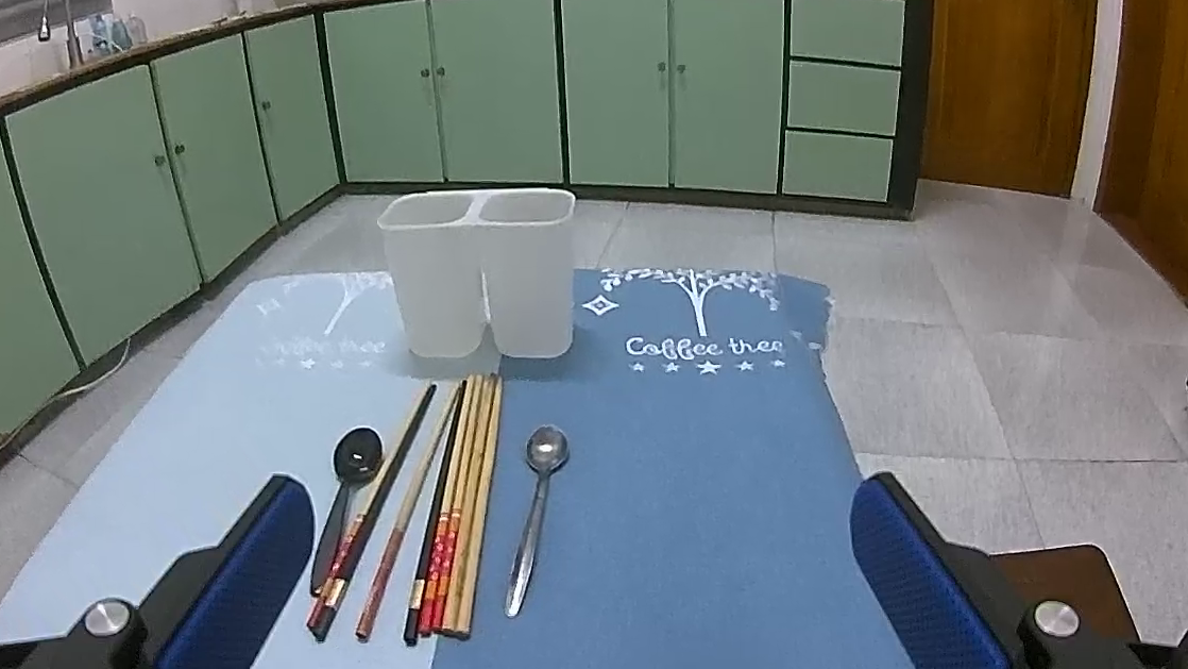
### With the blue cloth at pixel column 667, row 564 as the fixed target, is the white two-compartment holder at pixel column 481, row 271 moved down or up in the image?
down

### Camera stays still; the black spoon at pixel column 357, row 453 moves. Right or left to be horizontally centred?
right

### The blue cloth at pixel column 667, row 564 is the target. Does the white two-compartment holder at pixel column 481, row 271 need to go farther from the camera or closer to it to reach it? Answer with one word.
closer

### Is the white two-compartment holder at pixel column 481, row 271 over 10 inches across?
no

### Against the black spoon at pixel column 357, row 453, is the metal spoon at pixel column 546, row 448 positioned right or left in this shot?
right

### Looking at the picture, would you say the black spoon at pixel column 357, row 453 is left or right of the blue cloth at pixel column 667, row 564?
left

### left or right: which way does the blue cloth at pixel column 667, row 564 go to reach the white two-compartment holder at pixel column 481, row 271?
left

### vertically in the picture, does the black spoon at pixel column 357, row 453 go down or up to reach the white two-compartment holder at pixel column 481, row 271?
up

